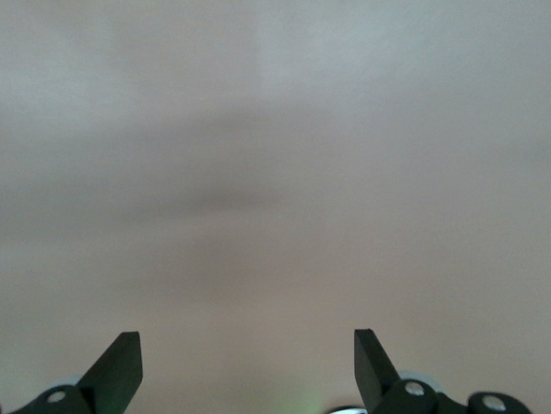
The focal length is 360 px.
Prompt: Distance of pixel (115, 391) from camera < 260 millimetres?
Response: Yes.

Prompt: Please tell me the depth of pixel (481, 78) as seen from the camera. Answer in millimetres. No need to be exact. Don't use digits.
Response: Five hundred four millimetres.

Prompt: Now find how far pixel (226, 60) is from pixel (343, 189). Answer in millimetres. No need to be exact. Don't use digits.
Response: Two hundred fifty-nine millimetres.

